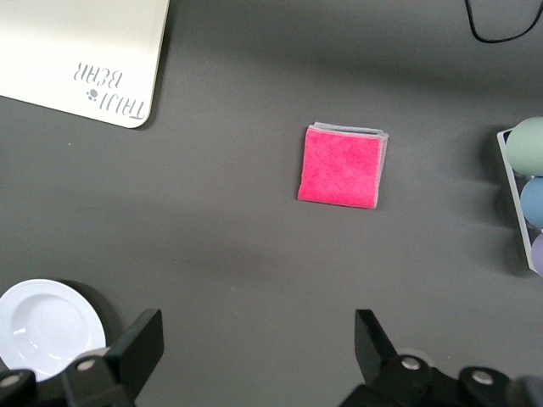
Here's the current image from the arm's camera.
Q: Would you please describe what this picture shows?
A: A gray surface seen from above holds a folded pink cloth, a round white dish, a pale panel with printed lettering, a white container of pastel round objects and a black cord, with black gripper parts along the bottom edge.
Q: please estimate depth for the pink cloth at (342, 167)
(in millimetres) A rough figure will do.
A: 501
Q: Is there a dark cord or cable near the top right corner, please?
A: Yes, there is.
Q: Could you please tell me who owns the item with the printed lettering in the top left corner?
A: I'm sorry, but the photo can't show who owns it.
